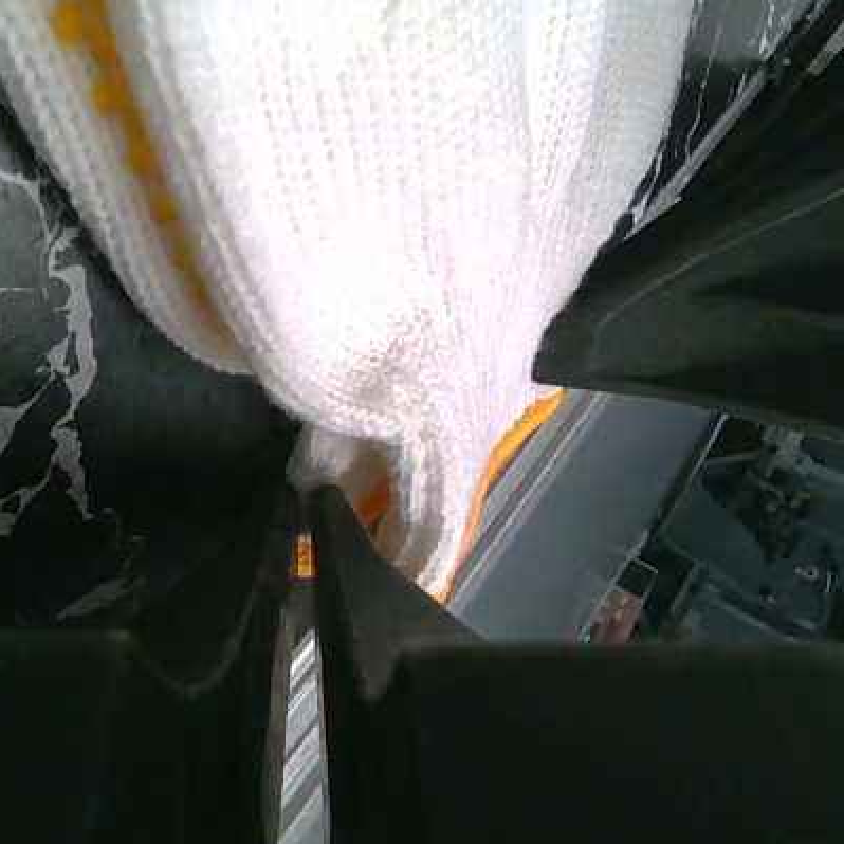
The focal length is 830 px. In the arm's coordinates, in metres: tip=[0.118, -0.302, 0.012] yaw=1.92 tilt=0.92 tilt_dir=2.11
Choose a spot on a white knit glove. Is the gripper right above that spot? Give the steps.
White knit glove: at (350, 119)
Where the gripper would land: (285, 492)
Error right in the image: about -0.014 m (measured in the arm's xy plane; from this camera angle, the point appears right of the landing spot)
Error up in the image: about 0.079 m
Image right, in the arm's axes = (cos(yaw), sin(yaw)) = (cos(1.92), sin(1.92)) = (-0.342, 0.940)
Image up, in the arm's axes = (-sin(yaw), cos(yaw)) = (-0.940, -0.342)
Move = error right * image right + error up * image up = -0.014 * (-0.342, 0.940) + 0.079 * (-0.940, -0.342) = (-0.069, -0.040) m
New position = tip + move = (0.118, -0.302) + (-0.069, -0.040) = (0.049, -0.342) m
Length of the move = sqrt((-0.069)^2 + (-0.040)^2) = 0.080 m
Lined up (within 0.02 m)? 0.080 >= 0.02, so no
